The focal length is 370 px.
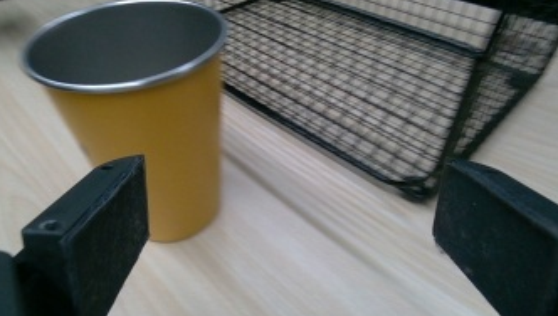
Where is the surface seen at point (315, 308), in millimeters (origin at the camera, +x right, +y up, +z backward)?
(17, -74, -184)

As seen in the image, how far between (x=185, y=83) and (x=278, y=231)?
0.368ft

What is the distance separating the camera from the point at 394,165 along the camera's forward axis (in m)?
0.254

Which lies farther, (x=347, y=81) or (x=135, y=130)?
(x=347, y=81)

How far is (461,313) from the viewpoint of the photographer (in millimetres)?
185

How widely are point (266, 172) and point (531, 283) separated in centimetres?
18.9

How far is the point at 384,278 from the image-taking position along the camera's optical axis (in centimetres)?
19.7

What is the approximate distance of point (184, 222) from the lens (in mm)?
198

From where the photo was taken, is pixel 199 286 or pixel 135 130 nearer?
pixel 135 130

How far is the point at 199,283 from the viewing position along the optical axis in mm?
191

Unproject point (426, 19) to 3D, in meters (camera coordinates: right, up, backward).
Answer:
(0.169, 0.160, -0.427)

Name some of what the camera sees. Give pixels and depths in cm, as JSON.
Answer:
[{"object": "cup", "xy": [138, 103], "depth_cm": 13.1}, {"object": "basket", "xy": [404, 52], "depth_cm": 36.6}]

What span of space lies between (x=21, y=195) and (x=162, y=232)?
11.0 cm

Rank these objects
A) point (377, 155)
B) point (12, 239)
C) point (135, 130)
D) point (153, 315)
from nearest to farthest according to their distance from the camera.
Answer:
1. point (135, 130)
2. point (153, 315)
3. point (12, 239)
4. point (377, 155)

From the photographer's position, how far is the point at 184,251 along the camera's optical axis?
204mm

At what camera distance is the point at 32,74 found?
12.7 cm

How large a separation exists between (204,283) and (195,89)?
0.343 ft

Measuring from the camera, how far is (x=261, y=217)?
0.729 ft
